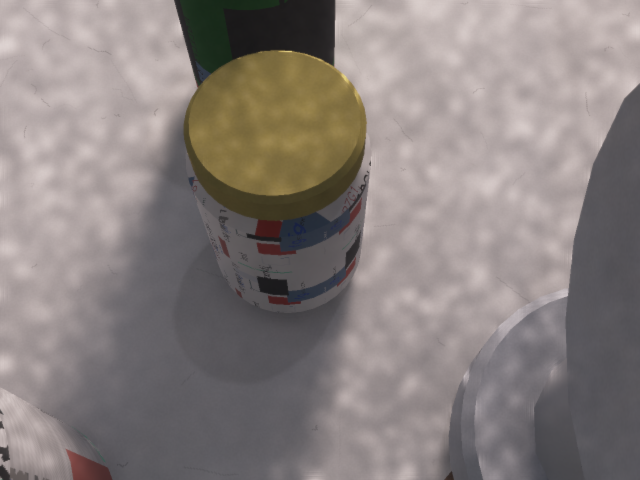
please estimate depth for the jar at [280, 176]
=> 0.215 m.
How much depth separates the point at [350, 155] from the point at [181, 38]?
=> 0.148 m.
In this picture, how far from the camera is the point at [570, 34]?
=> 0.366 m.
The point at [297, 293] vs the point at [178, 146]: is the first one nearer the camera?
=> Yes.
